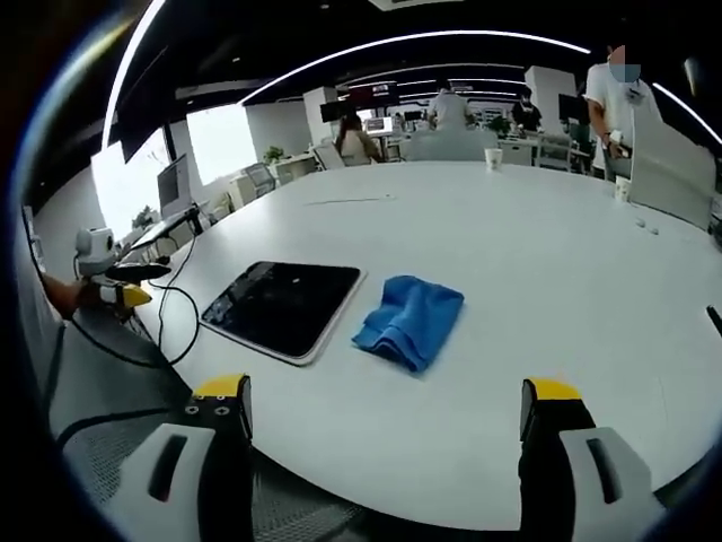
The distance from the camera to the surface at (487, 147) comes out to 945 mm.
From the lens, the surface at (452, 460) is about 121 mm away.
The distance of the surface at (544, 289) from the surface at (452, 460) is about 222 mm.
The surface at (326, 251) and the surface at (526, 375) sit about 346 mm from each other.
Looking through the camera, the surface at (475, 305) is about 242 mm away.
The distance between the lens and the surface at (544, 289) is 238 mm.
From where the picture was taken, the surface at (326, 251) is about 402 mm away.
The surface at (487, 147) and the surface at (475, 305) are 1055 mm apart.
